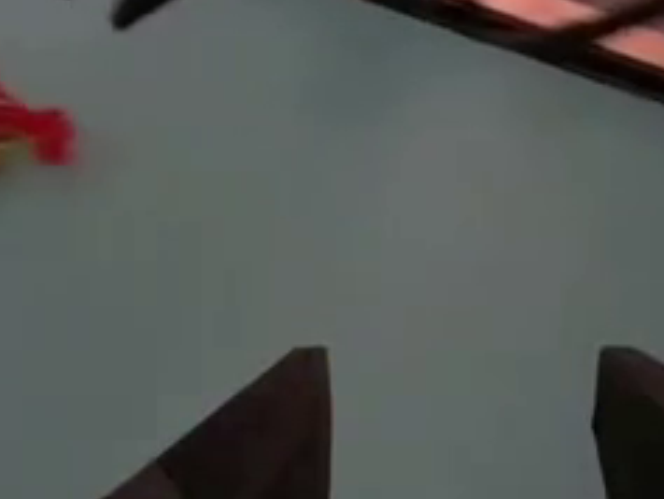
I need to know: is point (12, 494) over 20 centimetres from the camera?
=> Yep
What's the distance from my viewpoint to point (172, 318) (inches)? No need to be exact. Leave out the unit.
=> 22
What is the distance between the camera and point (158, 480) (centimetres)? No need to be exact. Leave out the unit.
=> 7
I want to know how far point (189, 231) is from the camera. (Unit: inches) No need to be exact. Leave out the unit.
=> 24
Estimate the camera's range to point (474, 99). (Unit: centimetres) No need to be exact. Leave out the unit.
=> 80
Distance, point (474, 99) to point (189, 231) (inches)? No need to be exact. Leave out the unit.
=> 12
